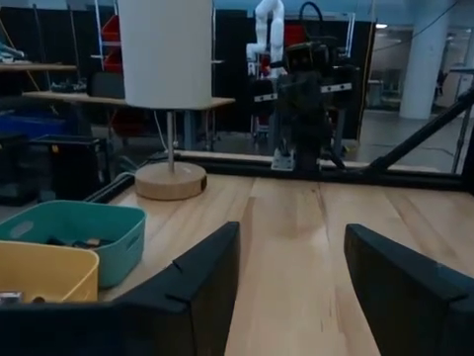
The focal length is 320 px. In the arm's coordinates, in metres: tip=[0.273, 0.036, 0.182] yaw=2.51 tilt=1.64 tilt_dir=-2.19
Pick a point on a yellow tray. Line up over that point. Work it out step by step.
Yellow tray: at (13, 272)
Going straight down, the gripper lands: below the picture
Error right in the picture: about -0.270 m
Error up in the picture: about 0.195 m
Picture right, in the arm's axes = (cos(yaw), sin(yaw)) = (cos(2.51), sin(2.51)) = (-0.807, 0.590)
Picture up, in the arm's axes = (-sin(yaw), cos(yaw)) = (-0.590, -0.807)
Move = error right * picture right + error up * picture up = -0.270 * (-0.807, 0.590) + 0.195 * (-0.590, -0.807) = (0.103, -0.317) m
New position = tip + move = (0.273, 0.036) + (0.103, -0.317) = (0.376, -0.281) m
Length of the move = sqrt(0.103^2 + (-0.317)^2) = 0.333 m
Already lined up (within 0.02 m)? 0.333 >= 0.02, so no
